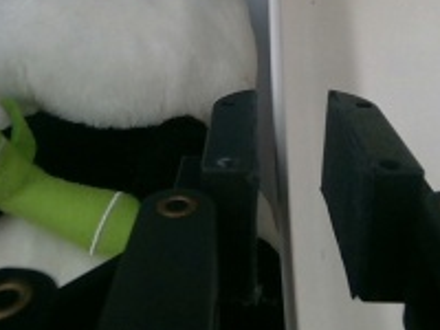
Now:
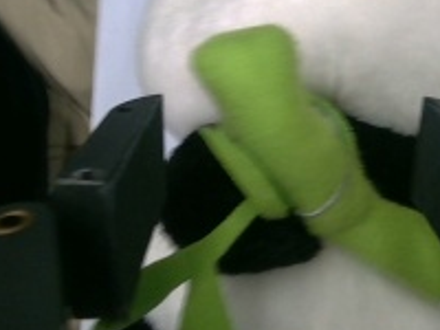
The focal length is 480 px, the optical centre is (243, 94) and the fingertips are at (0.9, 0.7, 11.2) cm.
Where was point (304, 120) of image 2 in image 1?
out of view
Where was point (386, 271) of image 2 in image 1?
[49, 230]
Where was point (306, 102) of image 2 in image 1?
out of view
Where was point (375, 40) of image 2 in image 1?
[45, 55]
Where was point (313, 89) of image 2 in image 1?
[11, 94]
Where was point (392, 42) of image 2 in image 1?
[60, 55]
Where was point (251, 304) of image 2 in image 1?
out of view
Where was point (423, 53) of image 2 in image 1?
[89, 62]
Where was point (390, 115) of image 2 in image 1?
[76, 112]
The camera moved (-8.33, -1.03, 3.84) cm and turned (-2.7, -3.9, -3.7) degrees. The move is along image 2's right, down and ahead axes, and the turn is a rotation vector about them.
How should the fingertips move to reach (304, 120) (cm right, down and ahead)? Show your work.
In image 1: out of view, so can't triangulate
Estimated depth ≈ 9.2 cm
Right of the camera = (x − centre x) × depth ÷ focal length = (304 − 243) × 9.2 ÷ 480 = 1.2 cm
Down from the camera = (y − centre y) × depth ÷ focal length = (120 − 94) × 9.2 ÷ 480 = 0.5 cm
Offset = (right, down, depth) − fingertips = (1.2, 0.5, 9.2) − (0.9, 0.7, 11.2) = (0.3, -0.2, -2.0) cm
Would closing now pinch that exact spot? yes
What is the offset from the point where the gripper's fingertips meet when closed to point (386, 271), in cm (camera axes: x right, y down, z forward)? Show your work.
In image 1: (49, 230)
Lens distortion: small
With the camera's turn undone = (49, 230) rotated by (2.7, 3.9, 3.7) degrees = (81, 192)
Shift in x = 81 − 386 = -305 px
Pixels from centre = 81 − 243 = -162 px
Depth = (focal length × move right − pixels from centre × move ahead) ÷ shift = (480 × (-8.33) − (-162) × 3.84) ÷ (-305) = (-3998.4 − (-622.08)) ÷ (-305) = -3376.32 ÷ (-305) = 11.1 cm
Right of the camera = (x − centre x) × depth ÷ focal length = (386 − 243) × 11.1 ÷ 480 = 3.3 cm
Down from the camera = (y − centre y) × depth ÷ focal length = (271 − 94) × 11.1 ÷ 480 = 4.1 cm
Offset = (right, down, depth) − fingertips = (3.3, 4.1, 11.1) − (0.9, 0.7, 11.2) = (2.4, 3.4, -0.1) cm
Would closing now pinch that exact spot? no
